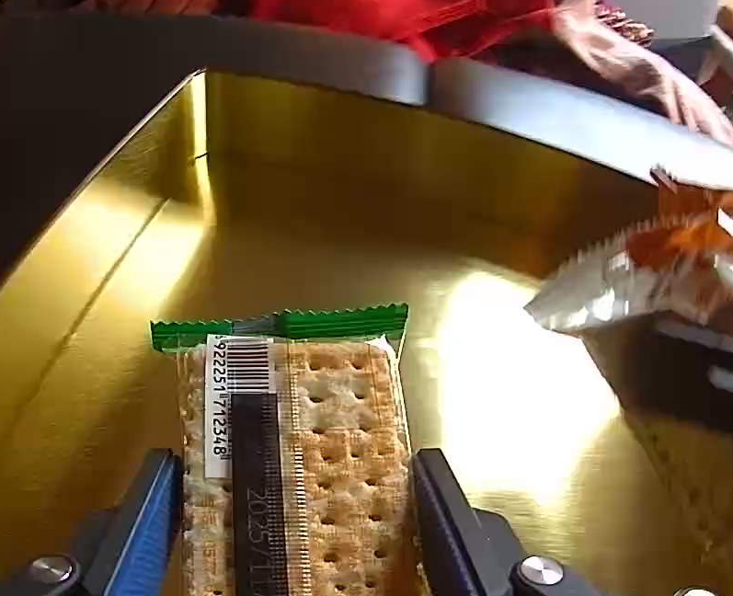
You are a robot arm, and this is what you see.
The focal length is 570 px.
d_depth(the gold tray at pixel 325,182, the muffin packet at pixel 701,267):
16 centimeters
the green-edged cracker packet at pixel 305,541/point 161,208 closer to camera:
the green-edged cracker packet at pixel 305,541
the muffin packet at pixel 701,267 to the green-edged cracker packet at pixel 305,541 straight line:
10 centimeters
